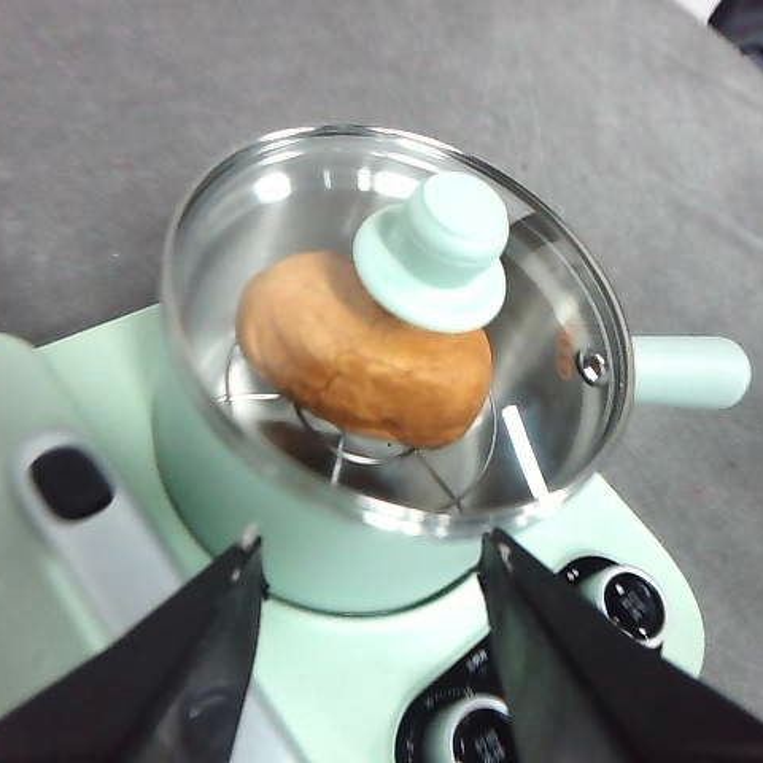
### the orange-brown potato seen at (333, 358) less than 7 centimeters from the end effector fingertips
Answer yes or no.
No.

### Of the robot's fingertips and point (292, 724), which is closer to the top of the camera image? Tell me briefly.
The robot's fingertips are nearer the top of the camera image than point (292, 724).

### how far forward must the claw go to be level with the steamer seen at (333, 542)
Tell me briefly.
Approximately 7.2 centimeters.

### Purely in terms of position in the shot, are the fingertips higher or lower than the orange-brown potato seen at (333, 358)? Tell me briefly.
The fingertips are lower in the shot.

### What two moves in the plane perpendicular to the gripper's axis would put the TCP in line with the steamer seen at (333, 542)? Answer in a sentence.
It's 1.3 centimeters left and 4.4 centimeters down in the gripper's frame.

